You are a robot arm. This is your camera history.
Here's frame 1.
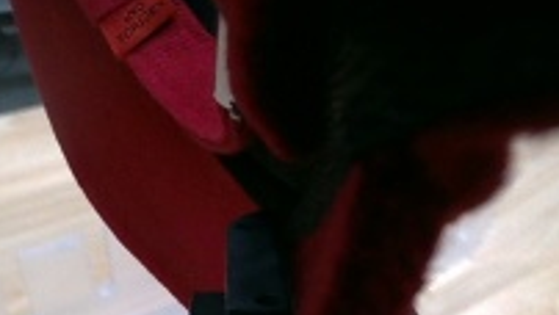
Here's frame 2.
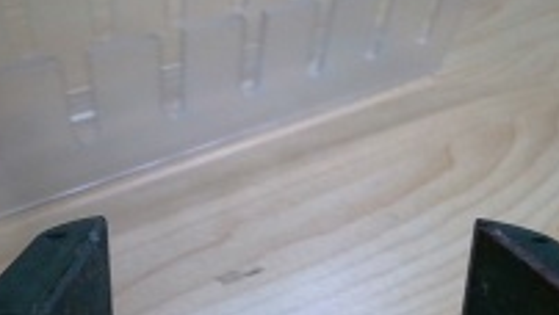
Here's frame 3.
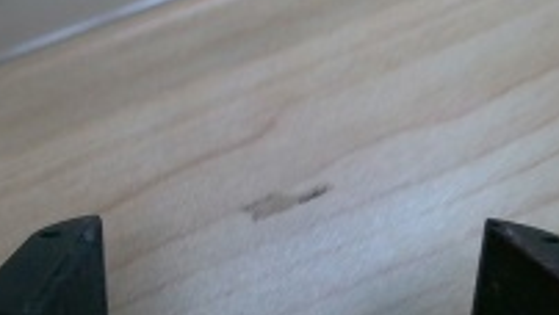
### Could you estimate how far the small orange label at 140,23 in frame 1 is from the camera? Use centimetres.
Roughly 13.7 centimeters.

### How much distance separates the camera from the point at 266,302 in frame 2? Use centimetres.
Roughly 22.2 centimeters.

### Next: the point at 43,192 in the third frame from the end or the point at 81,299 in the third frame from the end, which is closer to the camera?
The point at 81,299 in the third frame from the end.

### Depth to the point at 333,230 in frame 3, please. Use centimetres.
Roughly 12.4 centimeters.

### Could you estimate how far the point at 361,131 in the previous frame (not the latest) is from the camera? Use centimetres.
Roughly 31.2 centimeters.

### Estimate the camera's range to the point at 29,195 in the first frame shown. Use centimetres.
Roughly 35.8 centimeters.

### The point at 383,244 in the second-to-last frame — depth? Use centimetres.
Roughly 25.7 centimeters.

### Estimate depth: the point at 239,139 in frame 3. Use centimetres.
Roughly 13.6 centimeters.

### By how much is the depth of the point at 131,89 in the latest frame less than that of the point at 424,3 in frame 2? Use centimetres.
17.2 centimeters.

